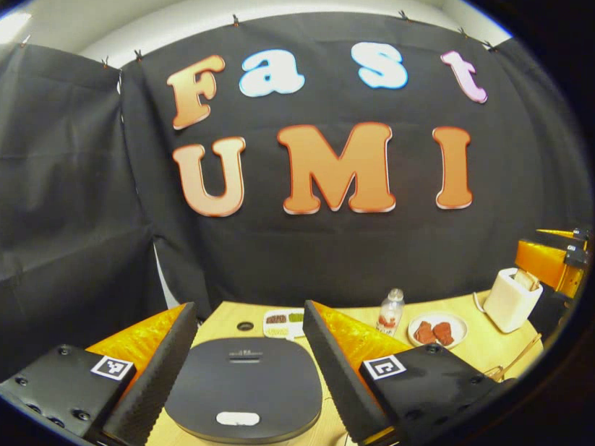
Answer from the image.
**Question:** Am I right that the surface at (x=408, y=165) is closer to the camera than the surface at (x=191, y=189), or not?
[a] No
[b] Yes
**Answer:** [b] Yes

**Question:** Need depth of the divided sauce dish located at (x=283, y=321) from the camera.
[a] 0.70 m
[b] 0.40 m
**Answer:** [a] 0.70 m

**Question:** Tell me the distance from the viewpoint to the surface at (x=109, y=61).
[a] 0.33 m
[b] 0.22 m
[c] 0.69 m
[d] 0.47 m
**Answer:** [c] 0.69 m

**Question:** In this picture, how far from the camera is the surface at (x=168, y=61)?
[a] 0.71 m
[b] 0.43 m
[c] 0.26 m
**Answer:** [a] 0.71 m

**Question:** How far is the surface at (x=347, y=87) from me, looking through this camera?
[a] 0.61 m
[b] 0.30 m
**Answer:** [a] 0.61 m

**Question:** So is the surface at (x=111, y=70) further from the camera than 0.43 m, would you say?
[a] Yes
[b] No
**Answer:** [a] Yes

